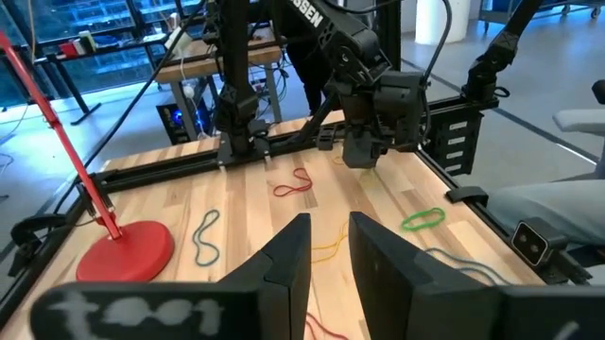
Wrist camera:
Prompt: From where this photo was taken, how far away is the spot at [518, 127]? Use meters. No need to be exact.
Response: 2.5

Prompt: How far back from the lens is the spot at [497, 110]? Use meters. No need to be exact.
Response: 2.8

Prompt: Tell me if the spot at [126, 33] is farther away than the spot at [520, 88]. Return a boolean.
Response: true

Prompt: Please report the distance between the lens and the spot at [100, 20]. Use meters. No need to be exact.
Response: 4.1

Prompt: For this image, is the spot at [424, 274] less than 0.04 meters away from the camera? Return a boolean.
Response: false

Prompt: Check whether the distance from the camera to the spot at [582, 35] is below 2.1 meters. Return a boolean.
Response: false

